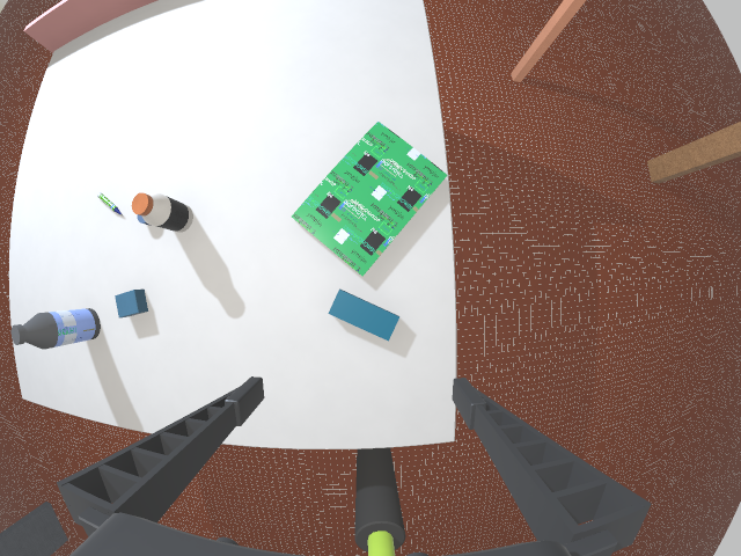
Measured at the fingertips, my distance to the book is thirty-four centimetres.
Right now, the surface at (228, 380) is thirty-nine centimetres from the gripper tips.
Aiming the tool tip at the bottle at (162, 211) without moving forward requires twenty-eight centimetres left and fourteen centimetres up.
For the fingers to line up with the surface at (321, 159), the hand should shift seven centimetres left.
